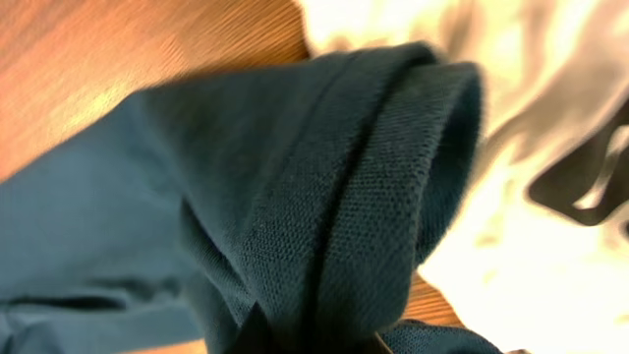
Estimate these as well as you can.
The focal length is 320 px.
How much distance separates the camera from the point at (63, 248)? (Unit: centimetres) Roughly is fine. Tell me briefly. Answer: The camera is 30cm from the point at (63, 248).
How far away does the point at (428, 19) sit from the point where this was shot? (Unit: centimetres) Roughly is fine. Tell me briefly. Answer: Somewhere near 14cm.
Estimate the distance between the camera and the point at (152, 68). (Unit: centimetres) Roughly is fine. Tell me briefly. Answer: Approximately 21cm.
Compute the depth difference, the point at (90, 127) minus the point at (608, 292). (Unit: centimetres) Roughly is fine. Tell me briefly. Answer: I'd say 5cm.
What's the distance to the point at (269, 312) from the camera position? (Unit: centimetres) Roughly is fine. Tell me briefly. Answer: Depth: 7cm.
